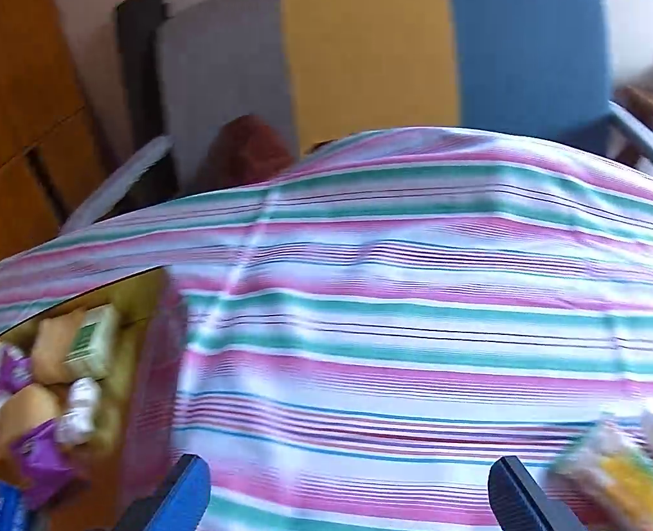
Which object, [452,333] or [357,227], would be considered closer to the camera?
[452,333]

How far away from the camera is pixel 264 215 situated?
0.46 metres

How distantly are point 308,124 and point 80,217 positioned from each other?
56.0cm

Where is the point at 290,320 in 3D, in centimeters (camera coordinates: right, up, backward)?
(-2.9, -4.4, -31.8)

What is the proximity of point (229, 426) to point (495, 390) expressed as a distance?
187 millimetres

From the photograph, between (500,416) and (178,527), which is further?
(500,416)

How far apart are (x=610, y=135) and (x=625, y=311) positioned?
71.3cm

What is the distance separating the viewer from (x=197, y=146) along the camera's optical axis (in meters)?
1.02

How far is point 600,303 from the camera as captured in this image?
0.931ft

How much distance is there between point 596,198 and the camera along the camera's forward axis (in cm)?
37.0

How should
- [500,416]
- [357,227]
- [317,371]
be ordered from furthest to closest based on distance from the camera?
[357,227]
[317,371]
[500,416]

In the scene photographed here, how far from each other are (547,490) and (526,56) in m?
0.87

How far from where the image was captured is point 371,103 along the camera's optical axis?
33.84 inches

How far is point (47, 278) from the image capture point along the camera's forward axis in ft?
1.70

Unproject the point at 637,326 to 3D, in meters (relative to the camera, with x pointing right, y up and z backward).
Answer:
(0.263, -0.037, -0.256)

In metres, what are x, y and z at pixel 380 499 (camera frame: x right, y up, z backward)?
(0.030, -0.134, -0.197)

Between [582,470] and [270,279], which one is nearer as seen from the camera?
[582,470]

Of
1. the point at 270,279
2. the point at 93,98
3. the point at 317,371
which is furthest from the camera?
the point at 93,98

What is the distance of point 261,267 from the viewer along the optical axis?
0.39 m

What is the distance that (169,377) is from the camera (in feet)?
0.89

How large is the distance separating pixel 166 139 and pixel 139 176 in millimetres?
169

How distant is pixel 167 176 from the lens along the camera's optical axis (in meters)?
1.08

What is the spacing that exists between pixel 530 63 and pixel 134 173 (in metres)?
0.95
